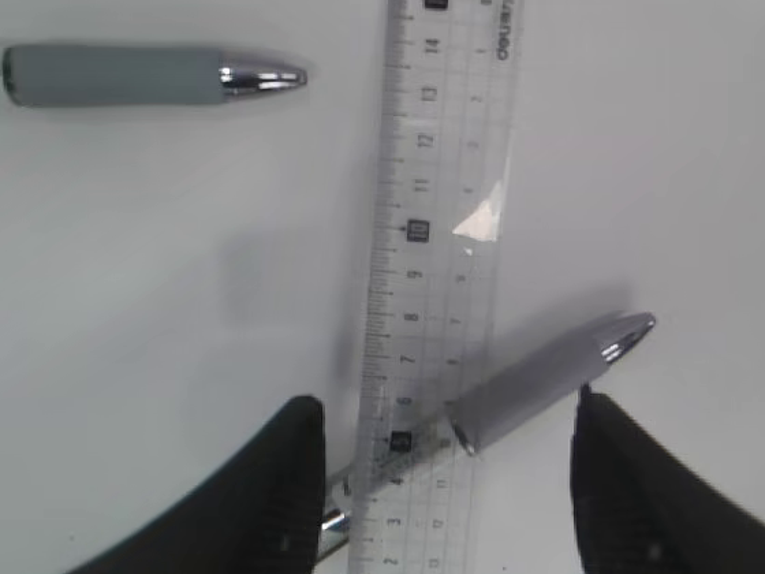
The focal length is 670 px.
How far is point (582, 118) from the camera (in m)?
0.154
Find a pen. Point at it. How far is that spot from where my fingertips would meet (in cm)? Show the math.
Where the fingertips would meet: pixel (450, 443), depth ~ 12.0 cm
Pen: pixel (44, 75), depth ~ 13.1 cm
Forward = object depth - fingertip depth = 13.1 - 12.0 = 1.1 cm
Right of the fingertips ~ -7.8 cm
Down from the fingertips ~ -6.8 cm
Straight-line distance = sqrt(forward**2 + right**2 + down**2) = sqrt(1.1**2 + (-7.8)**2 + (-6.8)**2) = 10.4 cm
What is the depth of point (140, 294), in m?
0.150
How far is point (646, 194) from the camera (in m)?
0.161
